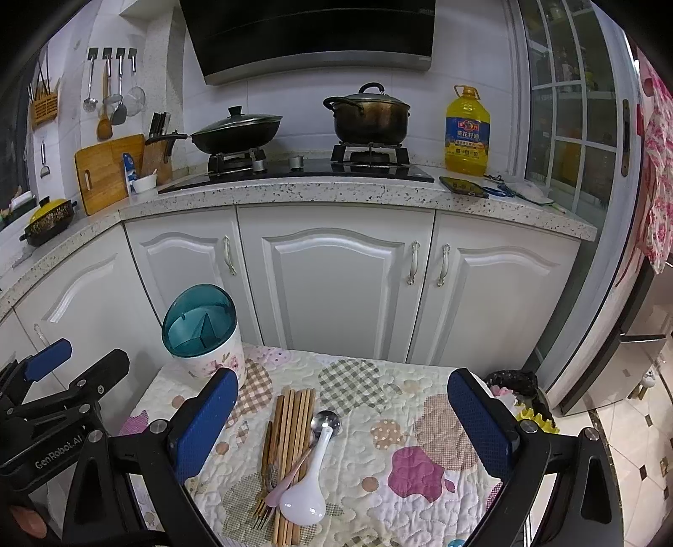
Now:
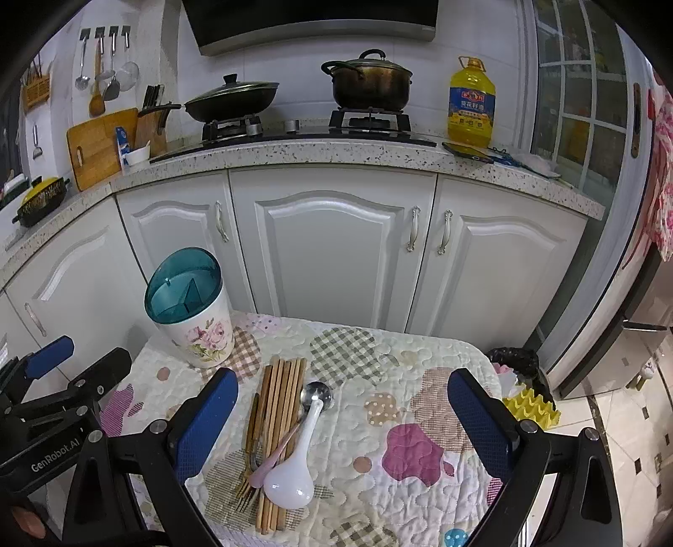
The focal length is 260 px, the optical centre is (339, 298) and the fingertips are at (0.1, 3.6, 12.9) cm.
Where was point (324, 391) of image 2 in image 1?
[333, 419]
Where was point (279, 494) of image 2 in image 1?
[293, 512]
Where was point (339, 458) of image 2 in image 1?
[348, 479]
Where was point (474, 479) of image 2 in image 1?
[473, 494]
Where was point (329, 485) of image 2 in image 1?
[340, 504]
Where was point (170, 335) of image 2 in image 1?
[186, 366]
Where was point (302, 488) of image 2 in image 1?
[314, 506]
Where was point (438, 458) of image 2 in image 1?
[440, 476]
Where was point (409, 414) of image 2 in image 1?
[412, 438]
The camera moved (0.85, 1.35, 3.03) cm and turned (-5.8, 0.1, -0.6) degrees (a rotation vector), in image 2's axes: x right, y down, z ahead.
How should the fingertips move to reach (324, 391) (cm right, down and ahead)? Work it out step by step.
In image 1: (333, 419)
Lens distortion: small
With the camera's turn undone = (333, 419) rotated by (5.8, -0.1, 0.6) degrees = (332, 388)
Shift in x = 332 − 324 = 8 px, too small to triangulate
Depth by eye ≈ 31.3 cm
Right of the camera ≈ -1.9 cm
Down from the camera ≈ 11.8 cm
From the fingertips = (right, down, depth) − fingertips = (-1.9, 11.8, 31.3) − (0.1, 3.6, 12.9) = (-2.0, 8.2, 18.4) cm
Would closing now pinch that exact spot? no
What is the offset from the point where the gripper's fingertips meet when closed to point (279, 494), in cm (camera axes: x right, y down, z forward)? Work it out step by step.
In image 1: (293, 512)
Lens distortion: too large to triangulate
Depth by eye ≈ 20.8 cm
Right of the camera ≈ -6.3 cm
Down from the camera ≈ 20.3 cm
From the fingertips = (right, down, depth) − fingertips = (-6.3, 20.3, 20.8) − (0.1, 3.6, 12.9) = (-6.4, 16.7, 7.9) cm
Would closing now pinch that exact spot? no
